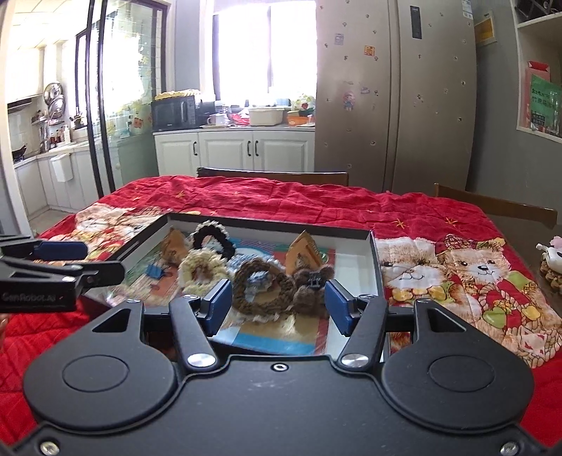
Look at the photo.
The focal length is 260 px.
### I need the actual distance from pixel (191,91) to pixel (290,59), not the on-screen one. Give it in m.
~0.87 m

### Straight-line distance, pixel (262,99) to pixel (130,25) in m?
~1.46 m

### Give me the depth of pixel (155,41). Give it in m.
~1.80 m

